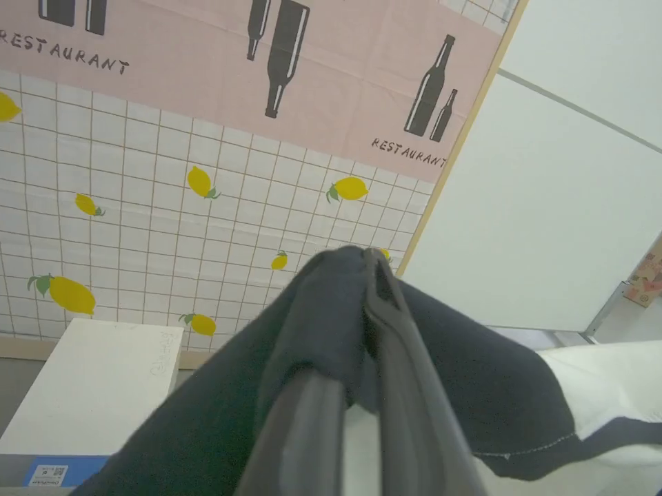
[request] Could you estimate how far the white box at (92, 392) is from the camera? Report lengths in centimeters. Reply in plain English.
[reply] The white box at (92, 392) has a depth from the camera of 60.2 centimeters.
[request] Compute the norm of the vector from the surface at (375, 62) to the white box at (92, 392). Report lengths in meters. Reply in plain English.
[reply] Between the surface at (375, 62) and the white box at (92, 392), the distance is 0.764 meters.
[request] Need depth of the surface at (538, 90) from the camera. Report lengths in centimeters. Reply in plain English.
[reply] The surface at (538, 90) has a depth from the camera of 82.7 centimeters.
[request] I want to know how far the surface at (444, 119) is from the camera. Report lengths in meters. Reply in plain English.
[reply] From where the picture was taken, the surface at (444, 119) is about 0.652 meters away.
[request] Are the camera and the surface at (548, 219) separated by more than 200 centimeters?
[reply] No
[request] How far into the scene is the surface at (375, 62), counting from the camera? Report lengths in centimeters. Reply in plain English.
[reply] Relative to the camera, the surface at (375, 62) sits at a depth of 57.3 centimeters.
